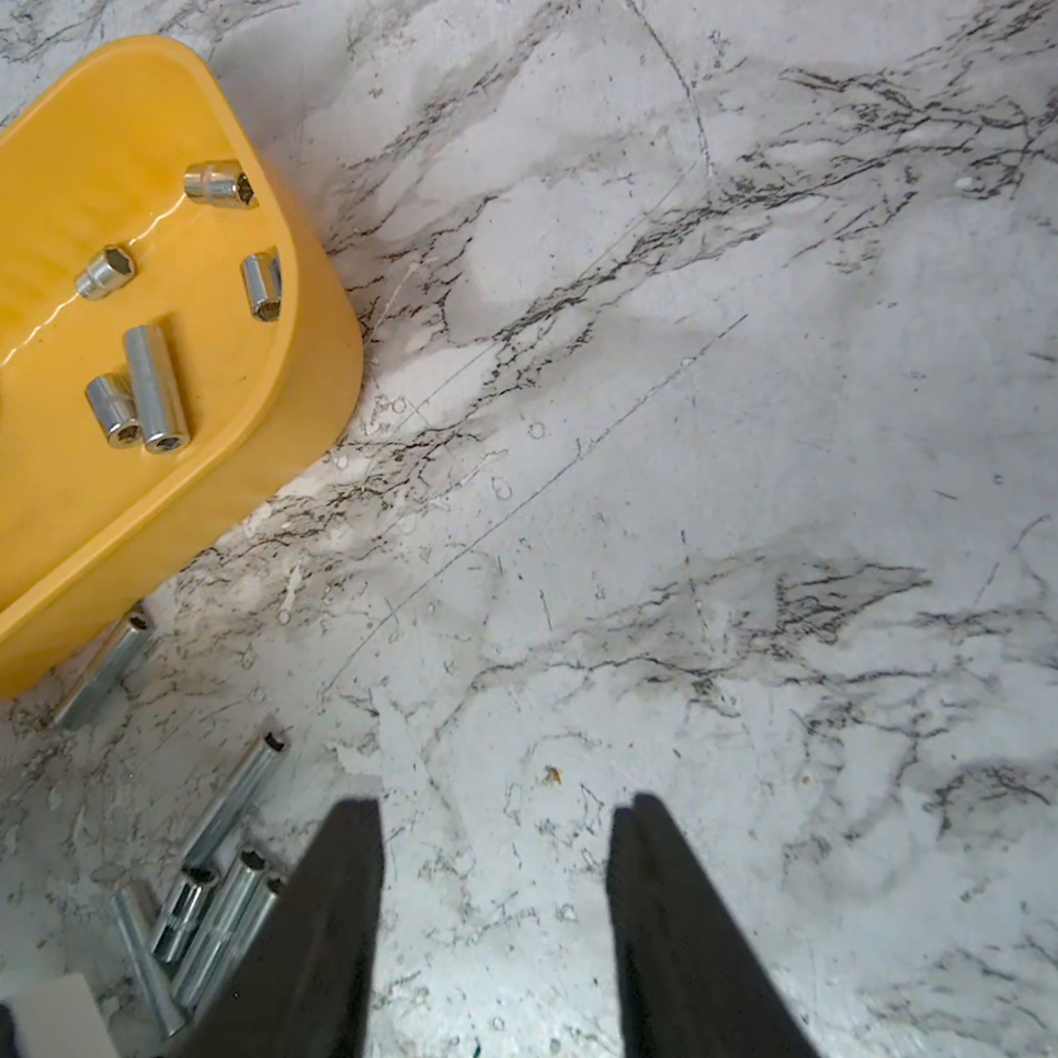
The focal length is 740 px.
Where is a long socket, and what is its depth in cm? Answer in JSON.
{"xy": [268, 744], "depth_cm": 25.2}
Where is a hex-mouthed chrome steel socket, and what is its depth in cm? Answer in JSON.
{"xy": [114, 407], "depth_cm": 29.4}
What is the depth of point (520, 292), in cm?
26.4
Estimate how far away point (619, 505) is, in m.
0.236
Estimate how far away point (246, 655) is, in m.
0.271
